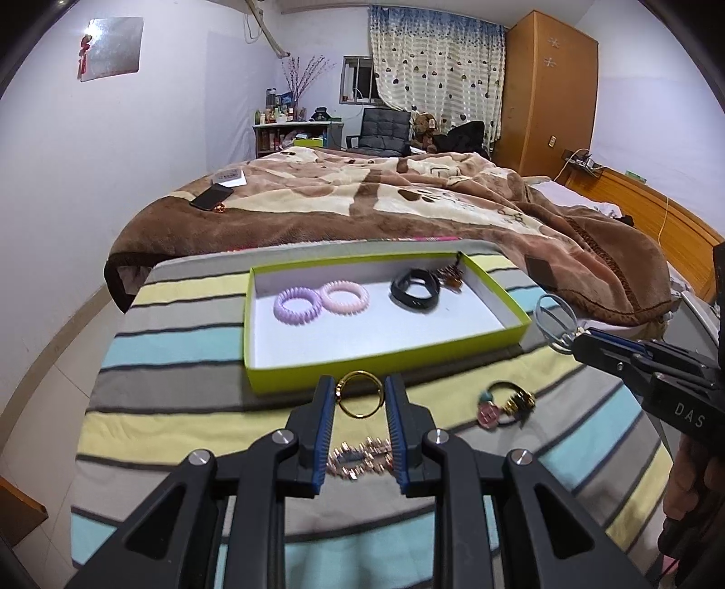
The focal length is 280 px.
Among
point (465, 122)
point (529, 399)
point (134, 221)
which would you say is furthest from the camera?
point (465, 122)

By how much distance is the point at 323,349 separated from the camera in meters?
0.25

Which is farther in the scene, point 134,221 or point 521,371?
point 134,221

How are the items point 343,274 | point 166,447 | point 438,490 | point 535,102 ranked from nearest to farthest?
point 438,490, point 166,447, point 343,274, point 535,102

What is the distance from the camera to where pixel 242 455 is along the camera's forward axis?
6.9cm

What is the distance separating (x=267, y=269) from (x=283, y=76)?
285.3cm

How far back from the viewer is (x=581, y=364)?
0.25 m

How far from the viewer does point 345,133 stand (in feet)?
7.48

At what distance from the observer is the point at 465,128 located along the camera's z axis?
6.513 ft

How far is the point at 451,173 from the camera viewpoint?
1185 millimetres

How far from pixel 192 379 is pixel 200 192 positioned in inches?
29.77

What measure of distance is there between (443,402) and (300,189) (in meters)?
0.78

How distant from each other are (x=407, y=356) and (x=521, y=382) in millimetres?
121

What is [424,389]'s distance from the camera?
22.3cm

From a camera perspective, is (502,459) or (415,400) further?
(415,400)

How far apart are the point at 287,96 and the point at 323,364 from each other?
2.93m

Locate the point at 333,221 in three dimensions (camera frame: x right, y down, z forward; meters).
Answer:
(-0.058, -0.211, 0.628)

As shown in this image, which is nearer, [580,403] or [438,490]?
[438,490]

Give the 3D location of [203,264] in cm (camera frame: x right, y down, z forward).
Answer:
(-22.4, -6.7, 35.3)

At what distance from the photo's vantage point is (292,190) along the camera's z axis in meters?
0.79

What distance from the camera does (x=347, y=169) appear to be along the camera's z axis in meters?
1.07

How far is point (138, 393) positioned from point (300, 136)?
2.50m

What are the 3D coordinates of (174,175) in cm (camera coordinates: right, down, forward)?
(-115.3, -85.4, 131.2)
